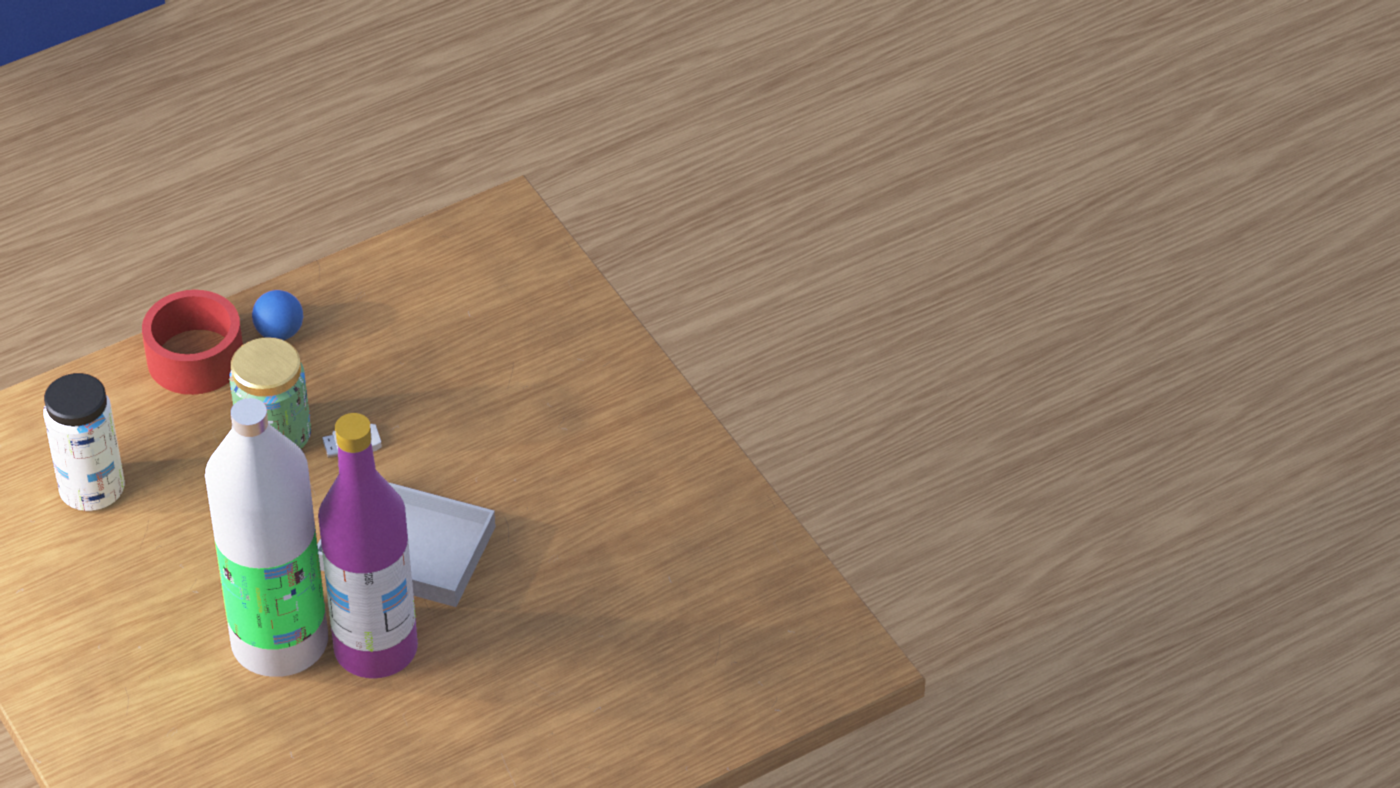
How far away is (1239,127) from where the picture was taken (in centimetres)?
481.0

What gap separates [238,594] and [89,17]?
1.845m

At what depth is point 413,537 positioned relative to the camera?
11.216 ft

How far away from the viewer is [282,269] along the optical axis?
463.8 cm

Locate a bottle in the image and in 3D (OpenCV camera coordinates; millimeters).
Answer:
(267, 546), at (-373, 131, 3178)

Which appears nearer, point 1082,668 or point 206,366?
point 206,366

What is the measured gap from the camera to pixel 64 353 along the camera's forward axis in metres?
4.543

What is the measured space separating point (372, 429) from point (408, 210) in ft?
4.070

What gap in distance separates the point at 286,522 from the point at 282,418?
0.290m

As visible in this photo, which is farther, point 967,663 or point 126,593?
point 967,663

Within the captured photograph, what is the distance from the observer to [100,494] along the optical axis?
342.4 cm

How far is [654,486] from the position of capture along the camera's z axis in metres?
3.464

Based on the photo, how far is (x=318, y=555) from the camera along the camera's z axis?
10.692 feet

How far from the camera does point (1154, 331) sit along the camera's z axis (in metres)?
4.569

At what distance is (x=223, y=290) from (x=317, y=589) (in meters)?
1.402

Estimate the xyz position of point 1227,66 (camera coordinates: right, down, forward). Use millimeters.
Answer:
(699, -434, 4886)

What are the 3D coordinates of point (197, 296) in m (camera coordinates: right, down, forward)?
(-0.485, -0.094, 3.560)

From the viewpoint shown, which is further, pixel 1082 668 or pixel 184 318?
pixel 1082 668
